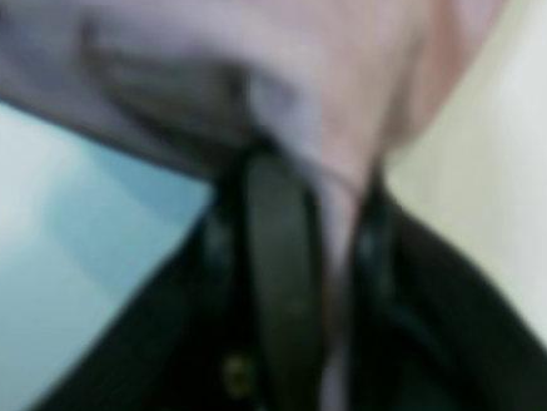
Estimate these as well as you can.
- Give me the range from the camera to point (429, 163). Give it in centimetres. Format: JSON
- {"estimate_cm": 12.0}
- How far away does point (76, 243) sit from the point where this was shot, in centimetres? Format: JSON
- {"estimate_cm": 11.8}
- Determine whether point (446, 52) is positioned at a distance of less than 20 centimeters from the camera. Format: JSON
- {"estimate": true}
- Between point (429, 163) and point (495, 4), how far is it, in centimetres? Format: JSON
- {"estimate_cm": 3.1}
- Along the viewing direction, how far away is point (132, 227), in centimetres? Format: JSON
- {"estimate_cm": 11.8}
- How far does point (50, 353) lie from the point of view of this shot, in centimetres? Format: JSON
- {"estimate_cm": 11.3}
